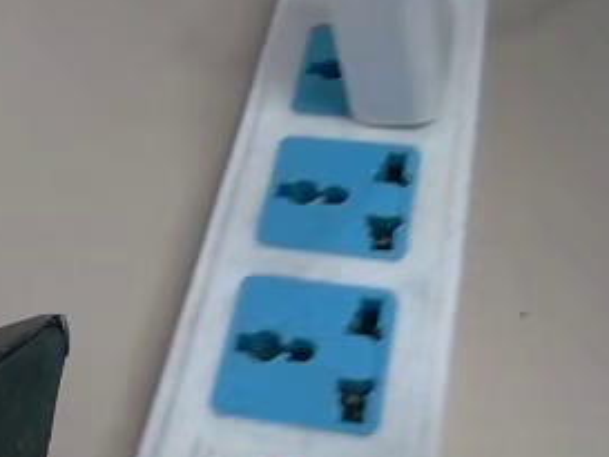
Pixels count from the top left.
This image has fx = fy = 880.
Estimate the camera's range to pixel 572,186. Give it in centimetres.
22.7 cm.
farther from camera: pixel 329,446 or pixel 498,237?
Pixel 498,237.
Could you tell me how far apart pixel 422,190 and pixel 585,67 really are, in centimetres?
8.3 cm.
Quick sanity check: pixel 422,190 more than 45 cm out from the camera? (Y/N)
N.
Depth estimate for pixel 585,67, please. Give it in centimetres.
25.2 cm.
From where this photo was taken, how far away is pixel 469,65, in centimetres?
22.3 cm.
